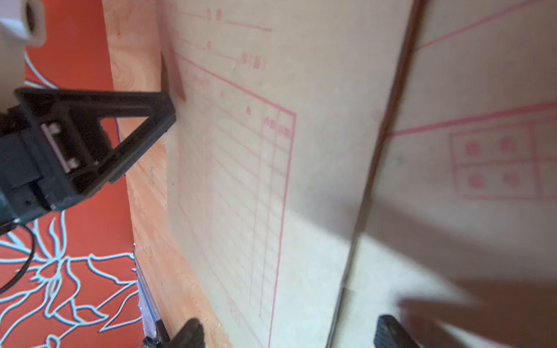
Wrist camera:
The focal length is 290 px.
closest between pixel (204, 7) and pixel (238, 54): Pixel (238, 54).
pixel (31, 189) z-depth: 16.8cm.
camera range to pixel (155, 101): 20.8cm.
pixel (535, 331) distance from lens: 6.3cm.
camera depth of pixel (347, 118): 9.4cm.
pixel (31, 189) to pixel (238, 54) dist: 13.9cm.
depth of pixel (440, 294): 8.0cm.
